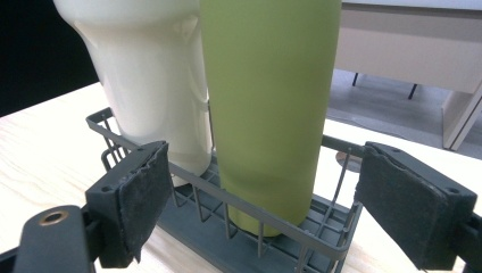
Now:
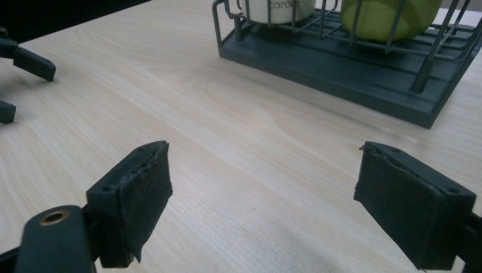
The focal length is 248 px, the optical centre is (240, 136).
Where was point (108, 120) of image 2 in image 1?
out of view
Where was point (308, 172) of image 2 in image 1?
out of view
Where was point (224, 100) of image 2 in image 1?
out of view
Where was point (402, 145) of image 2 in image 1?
out of view
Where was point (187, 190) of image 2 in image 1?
out of view
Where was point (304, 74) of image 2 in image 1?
[193, 245]
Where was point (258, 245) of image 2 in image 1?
out of view
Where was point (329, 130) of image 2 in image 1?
out of view
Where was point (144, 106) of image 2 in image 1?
out of view
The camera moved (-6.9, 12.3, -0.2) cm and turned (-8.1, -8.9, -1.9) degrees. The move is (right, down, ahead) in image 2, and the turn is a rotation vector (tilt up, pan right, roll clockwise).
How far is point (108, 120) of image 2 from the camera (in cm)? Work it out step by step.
Match in image 1: out of view, so can't triangulate
Estimated depth: about 23.3 cm
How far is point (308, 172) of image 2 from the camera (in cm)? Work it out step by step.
Match in image 1: out of view, so can't triangulate
Estimated depth: about 16.8 cm
